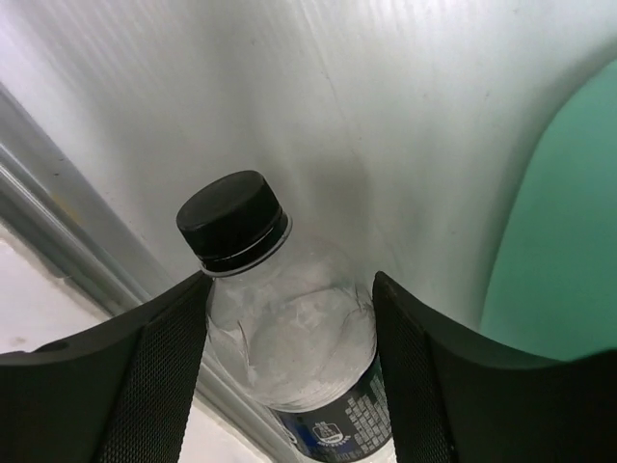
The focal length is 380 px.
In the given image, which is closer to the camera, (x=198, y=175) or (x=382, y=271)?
(x=198, y=175)

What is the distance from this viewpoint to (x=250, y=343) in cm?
11.5

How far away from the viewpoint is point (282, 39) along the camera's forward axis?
0.106 meters

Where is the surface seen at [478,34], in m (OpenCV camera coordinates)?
(0.048, -0.057, 0.105)

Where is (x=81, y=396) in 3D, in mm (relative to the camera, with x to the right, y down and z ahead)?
(-39, 28, 65)

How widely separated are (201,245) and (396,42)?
79 millimetres

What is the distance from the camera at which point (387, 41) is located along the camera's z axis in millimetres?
106

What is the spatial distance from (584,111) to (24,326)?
23.8 centimetres

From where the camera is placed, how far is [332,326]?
0.379 feet

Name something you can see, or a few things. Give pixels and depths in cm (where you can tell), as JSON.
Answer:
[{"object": "black cap", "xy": [232, 220], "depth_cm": 10.1}, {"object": "clear plastic bottle", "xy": [290, 348]}]

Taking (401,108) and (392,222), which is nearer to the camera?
(401,108)

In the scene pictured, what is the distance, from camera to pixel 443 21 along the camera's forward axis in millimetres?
103

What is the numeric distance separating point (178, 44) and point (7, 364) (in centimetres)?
9.1

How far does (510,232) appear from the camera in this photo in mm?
137

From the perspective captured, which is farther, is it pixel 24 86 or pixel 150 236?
pixel 150 236

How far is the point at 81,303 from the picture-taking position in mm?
168

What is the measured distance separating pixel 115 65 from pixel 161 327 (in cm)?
7.7

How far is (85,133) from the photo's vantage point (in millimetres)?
123
